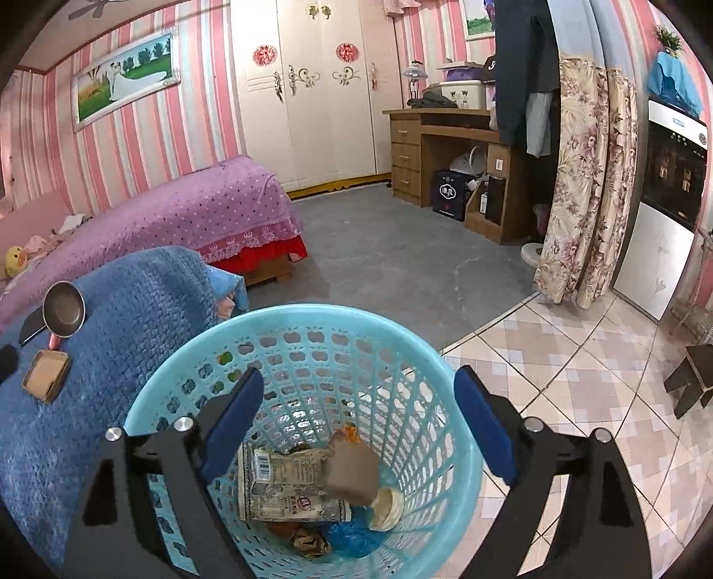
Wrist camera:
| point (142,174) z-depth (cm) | 198.4 |
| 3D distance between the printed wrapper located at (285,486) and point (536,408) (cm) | 69.7 |
